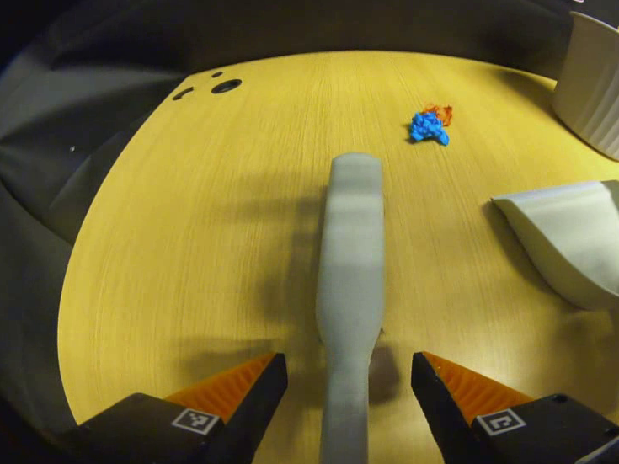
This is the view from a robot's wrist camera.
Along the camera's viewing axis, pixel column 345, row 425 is 8.8 centimeters out.
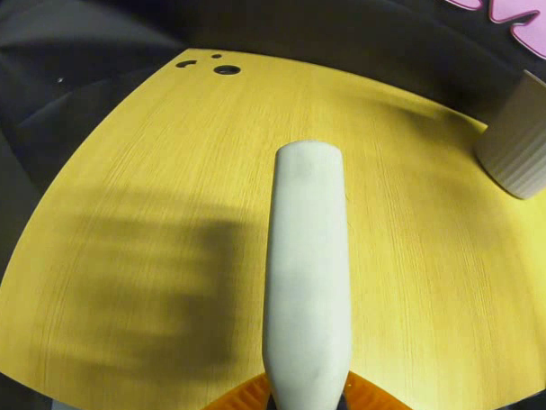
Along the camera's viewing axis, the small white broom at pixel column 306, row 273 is 11.0 centimeters out.
